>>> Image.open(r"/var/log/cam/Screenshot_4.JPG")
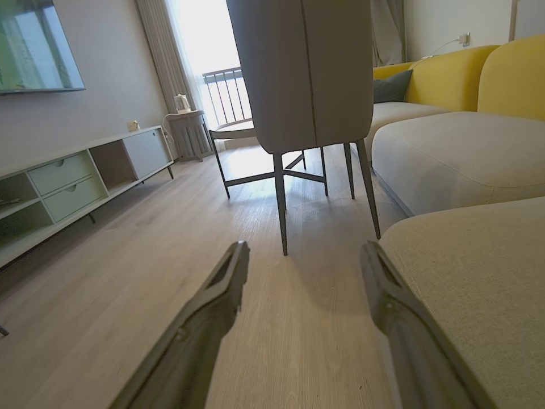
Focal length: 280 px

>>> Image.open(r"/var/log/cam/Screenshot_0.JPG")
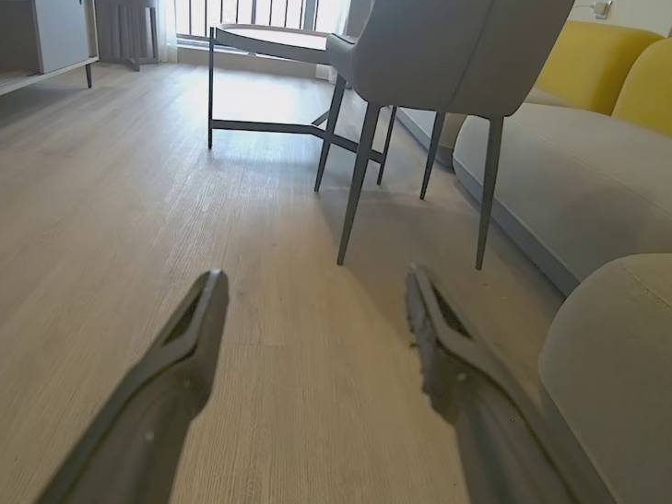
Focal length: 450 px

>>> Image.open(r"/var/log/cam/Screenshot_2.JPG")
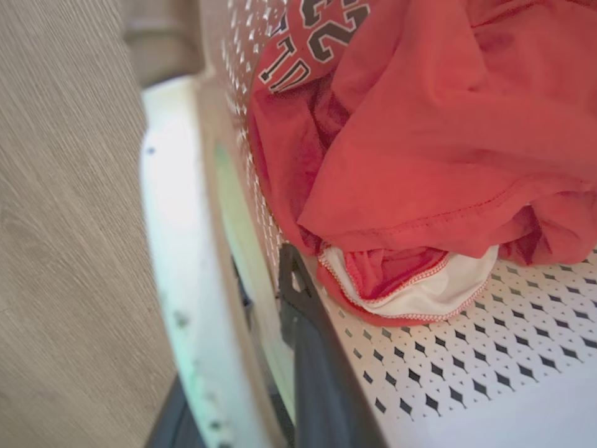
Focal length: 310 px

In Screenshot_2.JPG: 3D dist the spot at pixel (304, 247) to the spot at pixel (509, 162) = 0.10 metres.
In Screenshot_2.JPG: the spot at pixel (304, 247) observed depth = 0.17 metres.
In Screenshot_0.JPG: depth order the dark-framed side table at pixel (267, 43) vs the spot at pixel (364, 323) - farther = The dark-framed side table at pixel (267, 43).
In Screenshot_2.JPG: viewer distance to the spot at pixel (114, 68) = 0.25 metres.
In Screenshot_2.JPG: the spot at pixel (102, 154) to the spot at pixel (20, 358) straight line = 0.29 metres.
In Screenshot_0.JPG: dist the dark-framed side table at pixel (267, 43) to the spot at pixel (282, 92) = 1.49 metres.
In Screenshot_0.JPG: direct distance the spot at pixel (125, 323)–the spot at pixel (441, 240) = 0.88 metres.
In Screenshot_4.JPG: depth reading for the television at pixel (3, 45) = 1.81 metres.
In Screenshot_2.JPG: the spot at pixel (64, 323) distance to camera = 0.34 metres.
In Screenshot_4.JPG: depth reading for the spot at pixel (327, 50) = 0.80 metres.
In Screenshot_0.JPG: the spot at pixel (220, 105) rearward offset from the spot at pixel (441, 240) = 1.04 metres.
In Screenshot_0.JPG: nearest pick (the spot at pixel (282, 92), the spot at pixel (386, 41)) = The spot at pixel (386, 41).
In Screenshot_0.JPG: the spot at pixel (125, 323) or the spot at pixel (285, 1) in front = The spot at pixel (125, 323).
